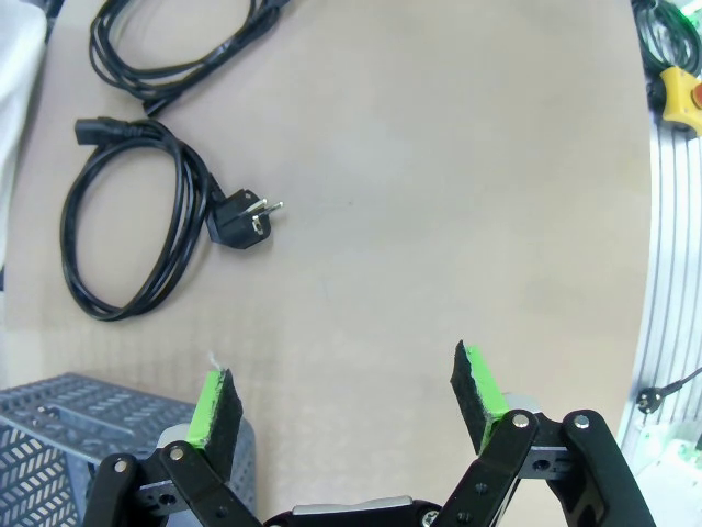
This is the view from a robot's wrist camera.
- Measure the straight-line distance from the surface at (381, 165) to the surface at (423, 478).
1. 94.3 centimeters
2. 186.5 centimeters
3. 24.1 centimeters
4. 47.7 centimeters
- 3.
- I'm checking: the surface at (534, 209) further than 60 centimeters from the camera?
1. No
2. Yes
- 1.
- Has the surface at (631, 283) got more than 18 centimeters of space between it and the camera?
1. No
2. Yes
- 2.
